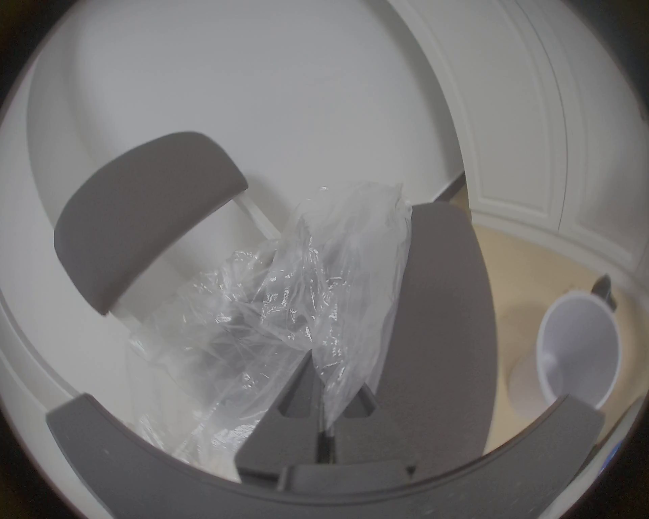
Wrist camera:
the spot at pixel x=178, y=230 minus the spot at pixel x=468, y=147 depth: -21.5 centimeters
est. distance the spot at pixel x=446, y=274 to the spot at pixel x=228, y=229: 52.8 centimeters
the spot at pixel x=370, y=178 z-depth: 61.4 centimeters
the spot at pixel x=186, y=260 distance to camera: 44.4 centimeters
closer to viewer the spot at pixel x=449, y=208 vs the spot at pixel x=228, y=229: The spot at pixel x=449, y=208
